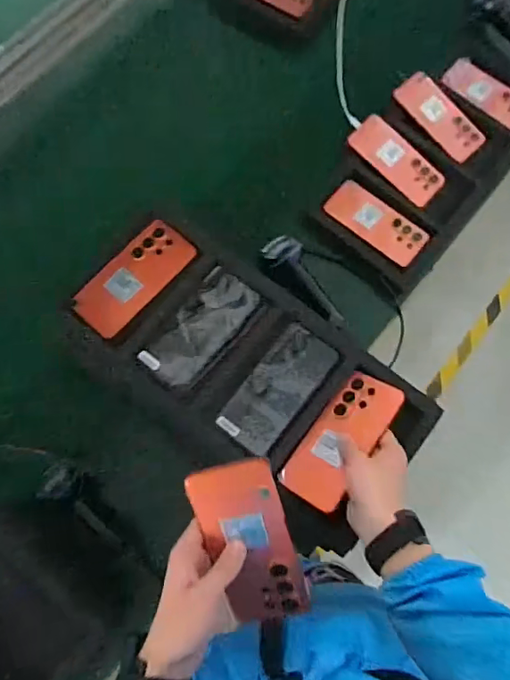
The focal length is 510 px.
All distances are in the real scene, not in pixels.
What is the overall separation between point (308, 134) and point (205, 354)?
497 mm

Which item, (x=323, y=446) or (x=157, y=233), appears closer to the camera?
(x=323, y=446)

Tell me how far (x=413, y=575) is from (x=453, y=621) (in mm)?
48

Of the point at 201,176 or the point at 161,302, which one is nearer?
the point at 161,302

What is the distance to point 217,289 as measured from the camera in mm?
690

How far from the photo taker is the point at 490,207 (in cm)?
171.9

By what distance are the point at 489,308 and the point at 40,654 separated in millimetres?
1577

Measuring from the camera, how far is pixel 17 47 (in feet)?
3.29

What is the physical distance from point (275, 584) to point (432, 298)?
1.49 metres

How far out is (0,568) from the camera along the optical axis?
2.117ft

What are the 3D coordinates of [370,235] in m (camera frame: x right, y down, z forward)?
(0.198, -0.180, 0.880)

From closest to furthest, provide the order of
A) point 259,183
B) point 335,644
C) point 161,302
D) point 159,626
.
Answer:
point 159,626, point 335,644, point 161,302, point 259,183

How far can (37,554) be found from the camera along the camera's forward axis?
0.67m

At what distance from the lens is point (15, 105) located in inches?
39.26

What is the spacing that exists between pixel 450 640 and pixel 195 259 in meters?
0.52

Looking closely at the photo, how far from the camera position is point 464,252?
177.6cm

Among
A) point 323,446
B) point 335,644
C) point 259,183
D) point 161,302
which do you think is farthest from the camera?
point 259,183

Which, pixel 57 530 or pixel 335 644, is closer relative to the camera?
pixel 335 644

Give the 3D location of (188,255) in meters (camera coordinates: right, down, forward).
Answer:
(-0.092, -0.117, 0.712)

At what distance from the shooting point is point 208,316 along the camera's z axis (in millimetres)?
681

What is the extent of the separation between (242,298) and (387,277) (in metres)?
0.30

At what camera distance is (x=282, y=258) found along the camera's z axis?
31.28 inches

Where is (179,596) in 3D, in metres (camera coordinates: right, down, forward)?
(-0.066, 0.224, 0.448)
